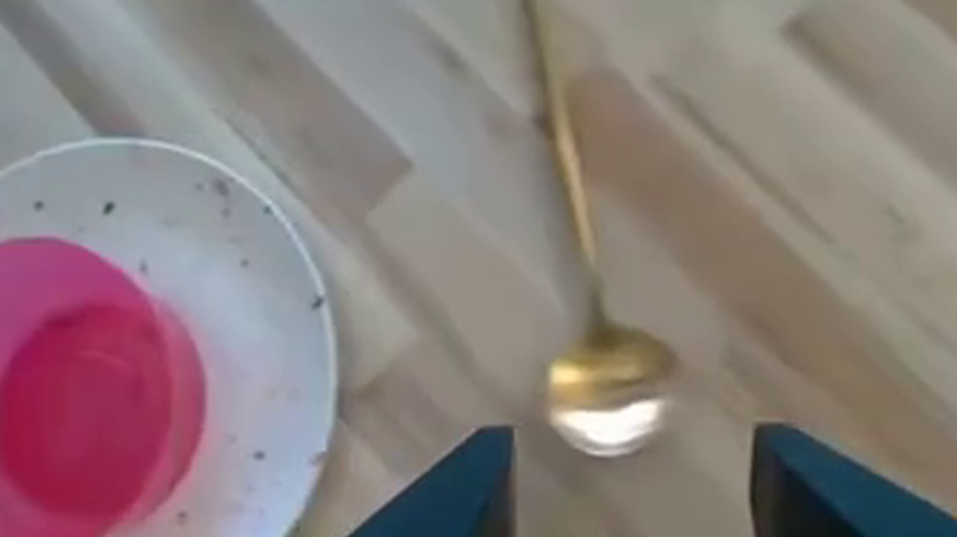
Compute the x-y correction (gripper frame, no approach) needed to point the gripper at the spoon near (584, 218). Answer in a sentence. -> To center the spoon near (584, 218) on the tool axis, the gripper moves 0.2 centimeters to the right and 3.7 centimeters down.
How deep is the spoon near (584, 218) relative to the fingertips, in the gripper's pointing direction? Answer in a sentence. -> The forward offset of the spoon near (584, 218) from the gripper's fingertips along the gripper's pointing direction is 24.8 centimeters.
